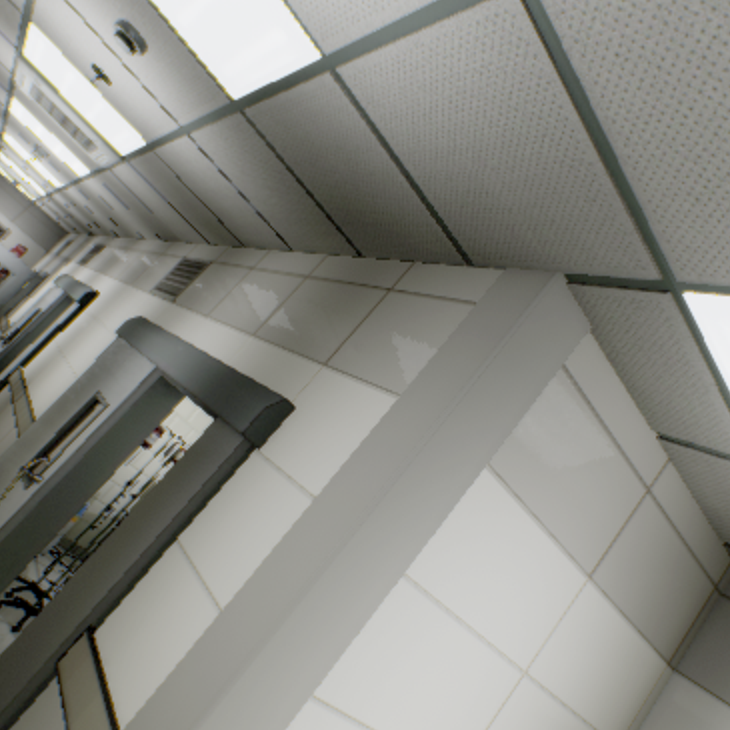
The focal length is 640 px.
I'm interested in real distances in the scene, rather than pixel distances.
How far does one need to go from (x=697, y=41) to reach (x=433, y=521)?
5.29 feet

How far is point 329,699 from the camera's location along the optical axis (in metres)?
2.19

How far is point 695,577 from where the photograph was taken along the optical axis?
3.21 meters

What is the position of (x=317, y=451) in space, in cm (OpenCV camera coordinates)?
(-18, 35, 260)

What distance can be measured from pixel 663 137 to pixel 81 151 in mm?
6650

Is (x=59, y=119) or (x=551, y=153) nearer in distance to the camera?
(x=551, y=153)

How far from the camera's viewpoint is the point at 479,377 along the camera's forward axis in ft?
7.28

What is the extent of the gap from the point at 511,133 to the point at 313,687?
1.87 metres

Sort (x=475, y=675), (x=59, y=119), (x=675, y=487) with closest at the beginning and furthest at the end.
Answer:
1. (x=475, y=675)
2. (x=675, y=487)
3. (x=59, y=119)

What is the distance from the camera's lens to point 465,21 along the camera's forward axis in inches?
66.4

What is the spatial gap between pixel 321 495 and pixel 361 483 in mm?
188

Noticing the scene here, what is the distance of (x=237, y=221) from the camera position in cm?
489

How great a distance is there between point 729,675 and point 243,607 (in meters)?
2.59

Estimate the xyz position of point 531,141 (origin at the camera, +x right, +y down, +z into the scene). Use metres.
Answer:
(0.50, -0.66, 1.86)

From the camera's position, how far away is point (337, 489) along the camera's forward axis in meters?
2.28

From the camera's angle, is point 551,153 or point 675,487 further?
point 675,487

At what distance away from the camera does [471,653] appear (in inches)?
97.8

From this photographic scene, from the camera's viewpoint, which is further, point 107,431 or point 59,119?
point 59,119

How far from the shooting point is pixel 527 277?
2.42 m

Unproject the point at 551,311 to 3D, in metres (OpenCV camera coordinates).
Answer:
(0.70, -0.20, 2.33)

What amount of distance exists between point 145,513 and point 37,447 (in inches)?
93.1

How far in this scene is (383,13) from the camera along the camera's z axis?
6.22 feet

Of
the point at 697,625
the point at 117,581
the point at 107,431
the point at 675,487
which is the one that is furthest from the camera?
the point at 107,431
